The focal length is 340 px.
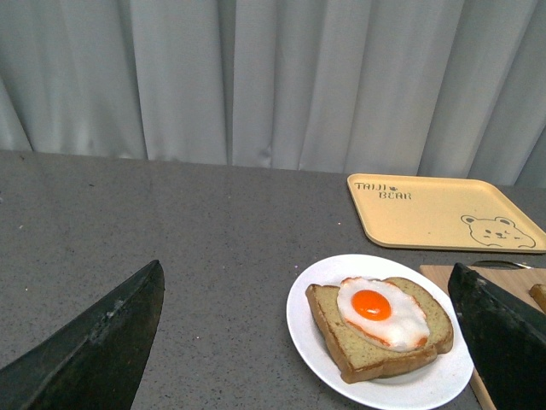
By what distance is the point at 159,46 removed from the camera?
61.1cm

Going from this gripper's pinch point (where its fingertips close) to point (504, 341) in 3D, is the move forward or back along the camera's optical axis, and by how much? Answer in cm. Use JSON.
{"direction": "back", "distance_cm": 2.5}

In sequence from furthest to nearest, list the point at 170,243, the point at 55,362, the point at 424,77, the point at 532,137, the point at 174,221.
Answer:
1. the point at 532,137
2. the point at 424,77
3. the point at 174,221
4. the point at 170,243
5. the point at 55,362

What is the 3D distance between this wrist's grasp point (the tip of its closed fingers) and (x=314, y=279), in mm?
332

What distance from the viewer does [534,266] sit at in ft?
1.714

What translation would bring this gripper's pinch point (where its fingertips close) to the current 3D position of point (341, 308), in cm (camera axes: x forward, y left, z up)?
(25.5, -6.2, -8.5)

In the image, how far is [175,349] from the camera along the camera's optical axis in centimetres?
36.1

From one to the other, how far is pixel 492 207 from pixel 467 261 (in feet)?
0.672

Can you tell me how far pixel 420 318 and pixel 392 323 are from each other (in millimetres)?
34

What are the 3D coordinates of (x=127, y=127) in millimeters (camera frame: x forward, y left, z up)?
(719, 307, 175)

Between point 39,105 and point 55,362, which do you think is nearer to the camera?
point 55,362

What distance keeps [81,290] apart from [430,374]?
410 mm

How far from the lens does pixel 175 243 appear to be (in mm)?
513

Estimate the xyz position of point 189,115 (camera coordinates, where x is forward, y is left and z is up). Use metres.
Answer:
(0.687, 0.167, 0.191)

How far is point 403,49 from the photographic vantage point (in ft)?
1.951

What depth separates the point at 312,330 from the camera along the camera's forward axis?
37.2cm

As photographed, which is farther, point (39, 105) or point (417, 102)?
point (39, 105)

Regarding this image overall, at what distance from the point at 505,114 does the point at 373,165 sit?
0.902ft

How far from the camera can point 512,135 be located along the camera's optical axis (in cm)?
69.3

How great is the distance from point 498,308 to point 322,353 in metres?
0.298

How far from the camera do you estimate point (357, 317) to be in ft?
1.126

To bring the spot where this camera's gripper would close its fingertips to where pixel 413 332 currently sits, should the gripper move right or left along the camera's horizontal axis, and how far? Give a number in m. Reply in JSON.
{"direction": "right", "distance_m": 0.126}

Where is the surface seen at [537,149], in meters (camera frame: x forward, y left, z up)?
(0.712, -0.558, 0.127)

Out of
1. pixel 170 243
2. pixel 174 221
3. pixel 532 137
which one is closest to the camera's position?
pixel 170 243

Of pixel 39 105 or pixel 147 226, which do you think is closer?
pixel 147 226

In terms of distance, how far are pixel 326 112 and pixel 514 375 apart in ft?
2.075

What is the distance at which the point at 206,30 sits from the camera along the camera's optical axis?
592 mm
